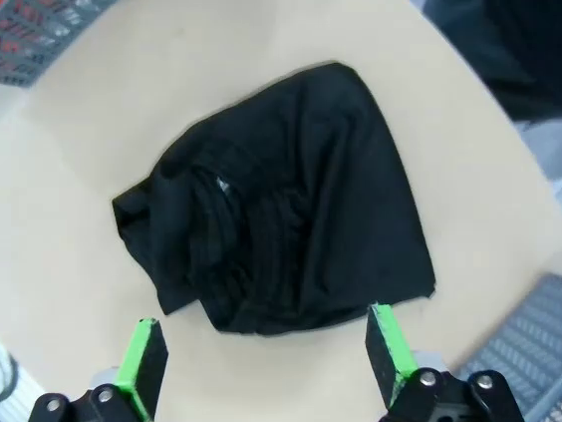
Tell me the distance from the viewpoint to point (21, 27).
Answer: roughly 21.9cm
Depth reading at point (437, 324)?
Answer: roughly 33.8cm
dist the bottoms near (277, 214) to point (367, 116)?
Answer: roughly 10.9cm
